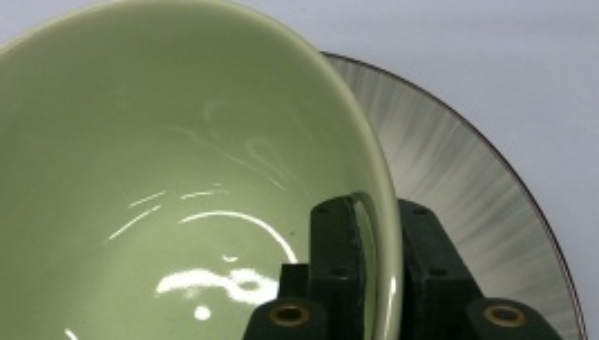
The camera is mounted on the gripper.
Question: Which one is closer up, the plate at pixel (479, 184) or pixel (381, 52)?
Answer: the plate at pixel (479, 184)

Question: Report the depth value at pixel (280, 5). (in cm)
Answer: 20.2 centimeters

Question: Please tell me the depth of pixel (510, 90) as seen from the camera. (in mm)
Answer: 166 millimeters

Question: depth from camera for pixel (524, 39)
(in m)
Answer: 0.175 meters

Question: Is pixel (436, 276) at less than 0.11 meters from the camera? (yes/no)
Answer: yes

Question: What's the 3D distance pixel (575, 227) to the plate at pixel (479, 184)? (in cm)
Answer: 4.2 centimeters

